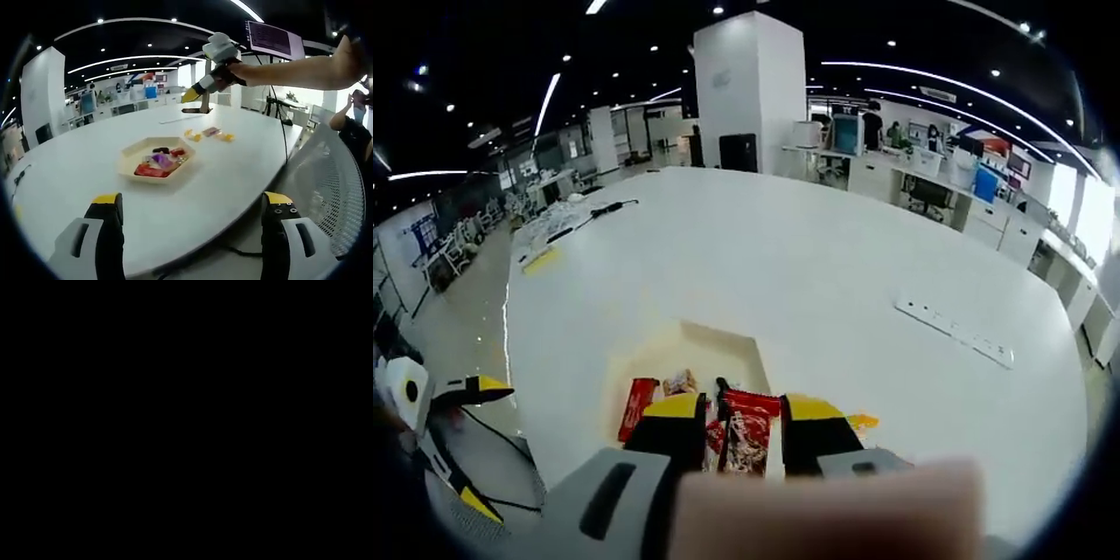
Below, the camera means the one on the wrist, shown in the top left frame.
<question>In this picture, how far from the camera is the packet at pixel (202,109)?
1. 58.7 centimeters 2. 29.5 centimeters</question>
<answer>2</answer>
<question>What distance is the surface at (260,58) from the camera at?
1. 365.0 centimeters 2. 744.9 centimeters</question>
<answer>1</answer>
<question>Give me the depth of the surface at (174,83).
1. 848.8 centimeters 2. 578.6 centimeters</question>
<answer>2</answer>
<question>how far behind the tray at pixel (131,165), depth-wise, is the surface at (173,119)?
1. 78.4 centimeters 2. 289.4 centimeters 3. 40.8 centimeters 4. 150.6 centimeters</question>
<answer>3</answer>
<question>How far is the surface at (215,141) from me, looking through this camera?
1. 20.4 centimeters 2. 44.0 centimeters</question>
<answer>2</answer>
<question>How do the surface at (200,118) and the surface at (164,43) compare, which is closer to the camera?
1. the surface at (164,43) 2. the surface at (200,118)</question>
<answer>2</answer>
